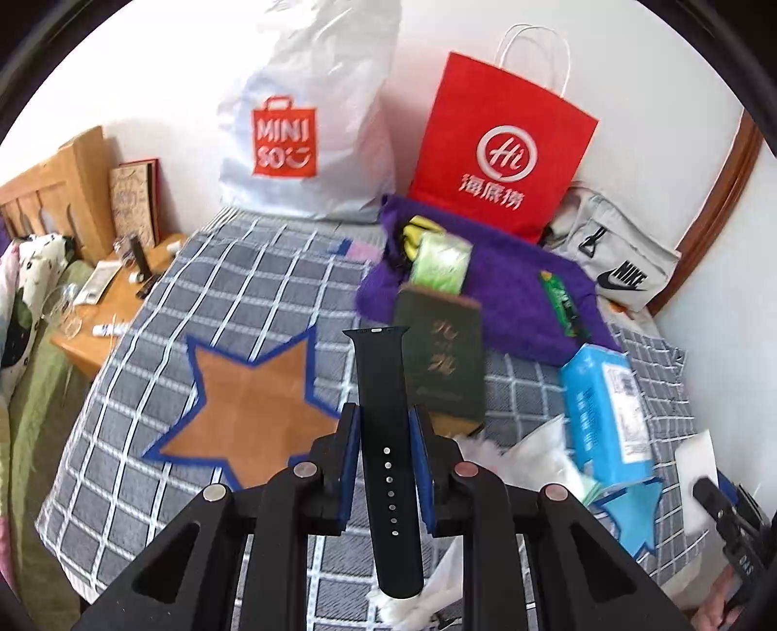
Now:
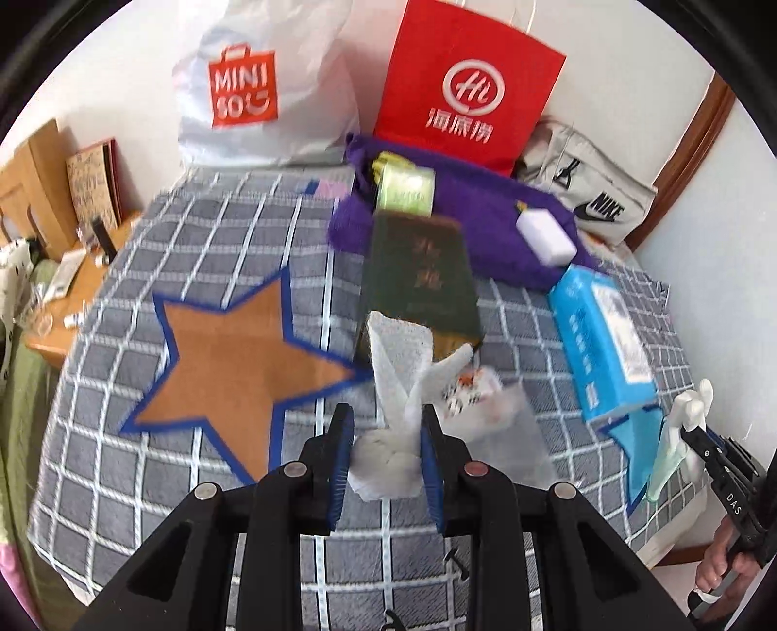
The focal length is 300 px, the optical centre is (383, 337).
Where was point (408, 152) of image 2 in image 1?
[440, 216]
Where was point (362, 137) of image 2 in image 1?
[396, 198]
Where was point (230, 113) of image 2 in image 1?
[271, 163]
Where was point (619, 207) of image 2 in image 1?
[642, 275]
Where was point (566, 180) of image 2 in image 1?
[591, 248]
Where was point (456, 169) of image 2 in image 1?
[485, 236]
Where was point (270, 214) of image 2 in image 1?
[303, 271]
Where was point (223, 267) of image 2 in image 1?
[254, 319]
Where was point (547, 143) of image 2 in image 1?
[576, 210]
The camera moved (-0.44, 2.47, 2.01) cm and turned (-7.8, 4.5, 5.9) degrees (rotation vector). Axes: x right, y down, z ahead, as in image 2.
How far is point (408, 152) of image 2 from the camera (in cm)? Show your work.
In image 1: (440, 216)
Lens distortion: too large to triangulate
Estimated depth ≈ 36.3 cm
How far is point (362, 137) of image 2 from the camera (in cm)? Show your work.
In image 1: (396, 198)
Lens distortion: too large to triangulate
Estimated depth ≈ 32.3 cm
